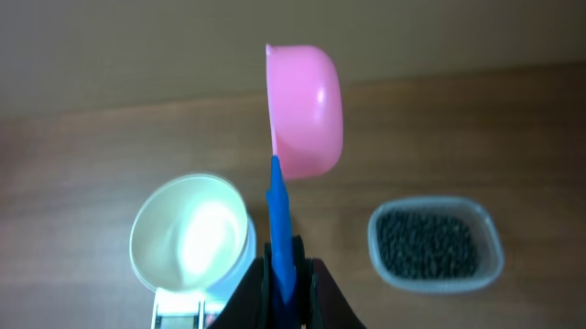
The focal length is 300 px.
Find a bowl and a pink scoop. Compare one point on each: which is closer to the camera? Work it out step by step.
Bowl: at (459, 206), depth ≈ 41.2 cm
Pink scoop: at (302, 76), depth ≈ 11.4 cm
Compare the depths: 11.4 < 41.2
Closer: pink scoop
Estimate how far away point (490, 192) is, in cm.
48.0
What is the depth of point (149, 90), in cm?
63.7
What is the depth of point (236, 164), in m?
0.568
